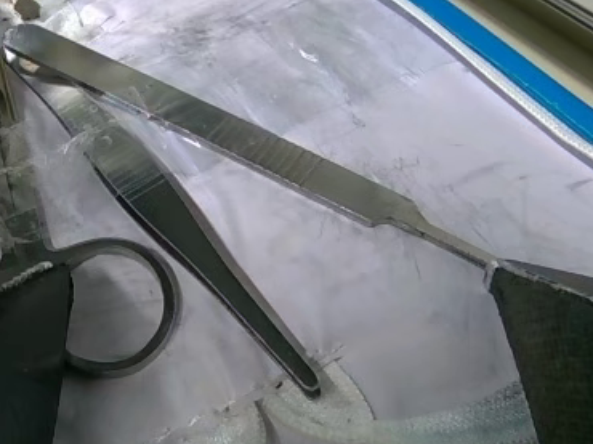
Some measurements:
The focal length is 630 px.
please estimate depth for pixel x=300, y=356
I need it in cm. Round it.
about 10 centimeters

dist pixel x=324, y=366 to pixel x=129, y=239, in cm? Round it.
about 4 centimeters

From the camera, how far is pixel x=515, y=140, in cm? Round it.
about 13 centimeters

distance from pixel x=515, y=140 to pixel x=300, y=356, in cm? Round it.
about 7 centimeters

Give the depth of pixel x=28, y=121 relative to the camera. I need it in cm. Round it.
about 13 centimeters

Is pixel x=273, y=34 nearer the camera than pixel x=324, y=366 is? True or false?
false

